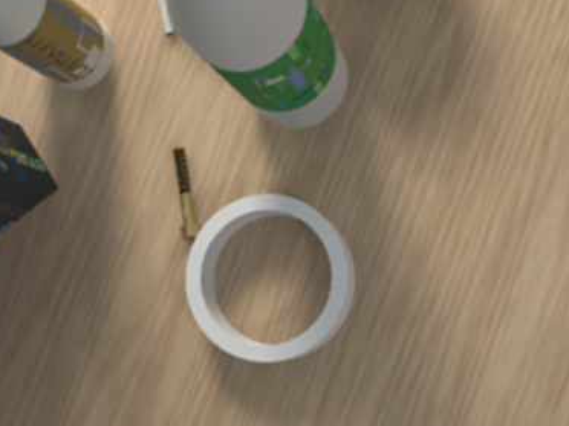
Straight-line distance, the bolt seen at <185, 196> to the point at <233, 208>: 3.8cm.
The range from the camera to the bolt seen at <185, 196> is 50.5cm.
The distance between the lens and the point at <233, 208> is 48.1cm.
The distance from the camera to the point at <74, 41> comes out to 49.3cm.
In camera coordinates, the point at <190, 280> has a depth of 48.2cm.
The camera is separated from the point at <169, 193> by 51.8cm.
Measured point to point, the point at <74, 41> and the point at <190, 280> are 15.5cm apart.
